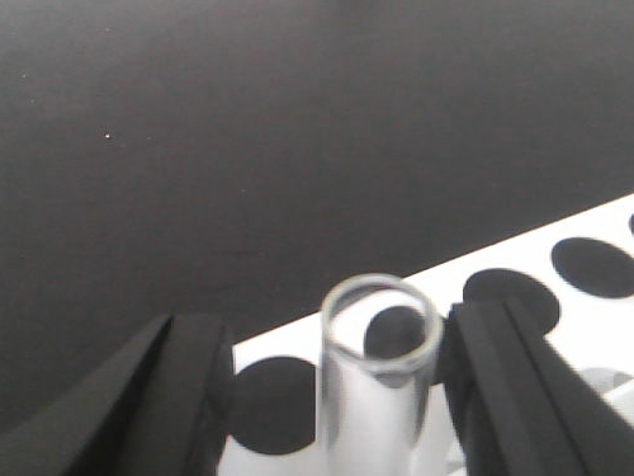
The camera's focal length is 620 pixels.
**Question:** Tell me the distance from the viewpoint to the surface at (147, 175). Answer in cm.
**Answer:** 34.7 cm

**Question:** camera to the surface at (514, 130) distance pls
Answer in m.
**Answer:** 0.381 m

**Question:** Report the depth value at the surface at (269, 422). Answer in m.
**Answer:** 0.235 m

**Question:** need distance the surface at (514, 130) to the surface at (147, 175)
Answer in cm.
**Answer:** 22.0 cm

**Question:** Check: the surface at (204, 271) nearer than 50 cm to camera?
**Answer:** Yes

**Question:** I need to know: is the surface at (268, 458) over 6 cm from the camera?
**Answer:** Yes

